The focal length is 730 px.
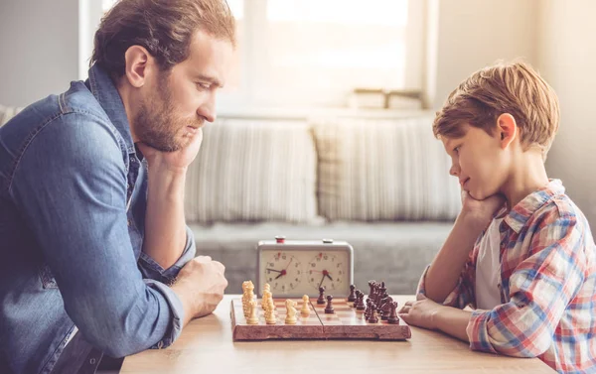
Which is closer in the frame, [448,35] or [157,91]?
[157,91]

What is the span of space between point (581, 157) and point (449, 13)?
1.20 metres

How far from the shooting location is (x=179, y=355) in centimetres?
134

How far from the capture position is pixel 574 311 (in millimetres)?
1521

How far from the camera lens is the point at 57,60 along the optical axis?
166 inches

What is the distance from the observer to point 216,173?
3871 mm

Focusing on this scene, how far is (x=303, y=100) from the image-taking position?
15.1 ft

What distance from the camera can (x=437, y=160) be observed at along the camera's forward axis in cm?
399

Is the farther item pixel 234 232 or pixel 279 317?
pixel 234 232

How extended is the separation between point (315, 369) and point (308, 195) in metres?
2.68

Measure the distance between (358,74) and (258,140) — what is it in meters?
0.99

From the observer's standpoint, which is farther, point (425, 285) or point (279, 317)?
point (425, 285)

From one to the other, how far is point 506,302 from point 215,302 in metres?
0.65

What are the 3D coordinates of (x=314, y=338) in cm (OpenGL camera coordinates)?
(3, -30, -144)

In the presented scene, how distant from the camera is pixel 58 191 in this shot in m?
1.34

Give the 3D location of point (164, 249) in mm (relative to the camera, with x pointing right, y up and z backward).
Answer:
(-322, -151, -1749)

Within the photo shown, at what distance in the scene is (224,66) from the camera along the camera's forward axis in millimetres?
1708

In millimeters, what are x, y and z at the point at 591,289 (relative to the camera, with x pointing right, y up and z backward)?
(615, -214, -1522)

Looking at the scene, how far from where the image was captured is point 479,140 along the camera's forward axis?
5.51 feet

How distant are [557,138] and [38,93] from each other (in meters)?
3.02

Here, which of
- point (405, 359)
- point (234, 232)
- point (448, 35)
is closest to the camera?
point (405, 359)

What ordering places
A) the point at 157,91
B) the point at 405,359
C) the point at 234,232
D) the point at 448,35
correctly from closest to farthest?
the point at 405,359
the point at 157,91
the point at 234,232
the point at 448,35

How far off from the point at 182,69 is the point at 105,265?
549 millimetres
